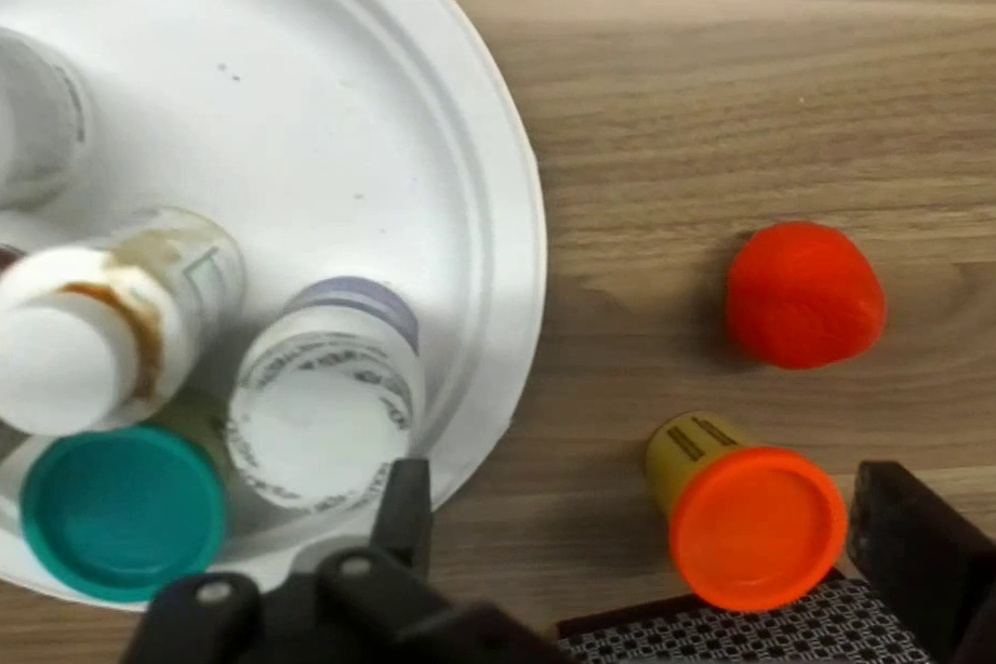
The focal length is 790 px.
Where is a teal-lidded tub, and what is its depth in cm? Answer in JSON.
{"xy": [124, 514], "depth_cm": 20.8}
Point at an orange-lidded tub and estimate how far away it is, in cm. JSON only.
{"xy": [752, 525], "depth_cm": 23.1}
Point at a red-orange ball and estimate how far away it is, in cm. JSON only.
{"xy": [805, 294], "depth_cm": 22.2}
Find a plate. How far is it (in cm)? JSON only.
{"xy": [317, 125], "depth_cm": 23.1}
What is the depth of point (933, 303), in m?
0.272
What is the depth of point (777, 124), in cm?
24.8
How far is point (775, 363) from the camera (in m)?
0.239
